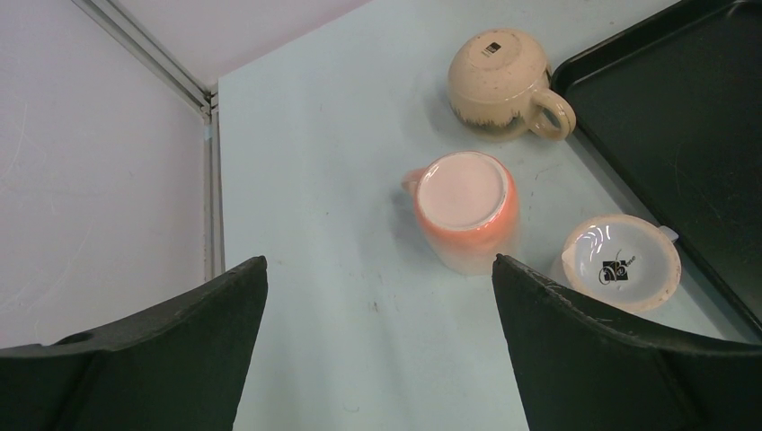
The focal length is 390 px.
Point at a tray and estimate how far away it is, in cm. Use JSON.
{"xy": [660, 87], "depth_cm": 38.3}
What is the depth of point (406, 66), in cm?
51.0
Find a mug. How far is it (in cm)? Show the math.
Pixel: (464, 193)
Edge pixels: (424, 234), (516, 192)
Apparent span = √((516 − 424)² + (234 − 192)²) = 101 px
Actual span ≈ 7.8 cm
Distance from the camera = focal length × actual span ÷ apparent span = 390 × 7.8 ÷ 101 = 30.1 cm
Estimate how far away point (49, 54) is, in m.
0.426
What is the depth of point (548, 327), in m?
0.100
